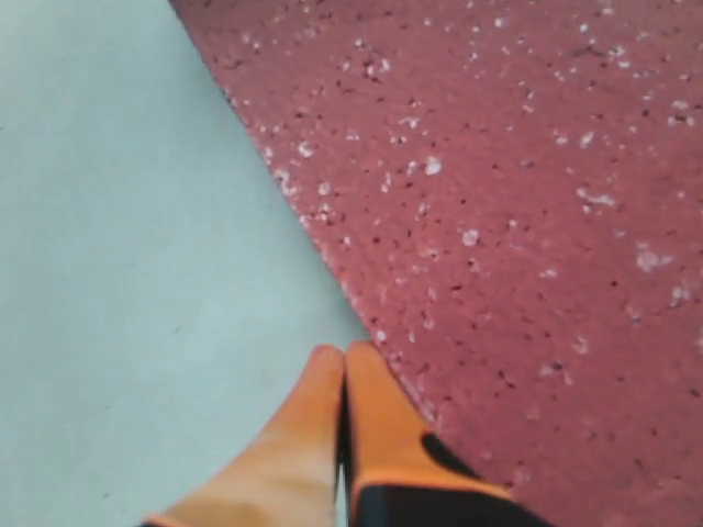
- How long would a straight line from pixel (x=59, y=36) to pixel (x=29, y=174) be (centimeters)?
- 5.5 cm
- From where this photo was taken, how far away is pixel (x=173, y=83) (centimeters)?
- 19.3 cm
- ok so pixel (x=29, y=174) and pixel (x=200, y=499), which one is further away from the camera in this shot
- Pixel (x=29, y=174)
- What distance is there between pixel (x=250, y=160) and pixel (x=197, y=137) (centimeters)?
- 2.2 cm
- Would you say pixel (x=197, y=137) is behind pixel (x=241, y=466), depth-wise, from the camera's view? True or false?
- True
